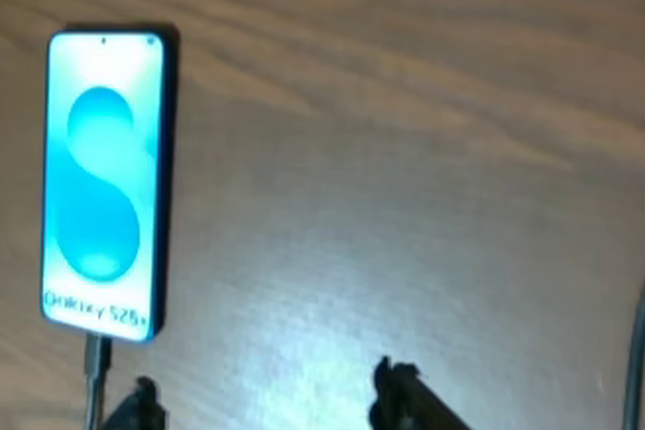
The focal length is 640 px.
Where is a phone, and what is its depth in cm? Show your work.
Pixel: (109, 61)
Edge pixels: (99, 333), (113, 27)
Span in the image = sqrt((113 - 99)^2 + (333 - 27)^2) = 306 px
True span: about 15.9 cm
Distance = focal length * true span / span in the image = 640 * 15.9 / 306 = 33.3 cm
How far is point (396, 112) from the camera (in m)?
0.27
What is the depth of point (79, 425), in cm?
36.1
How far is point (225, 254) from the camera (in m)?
0.31
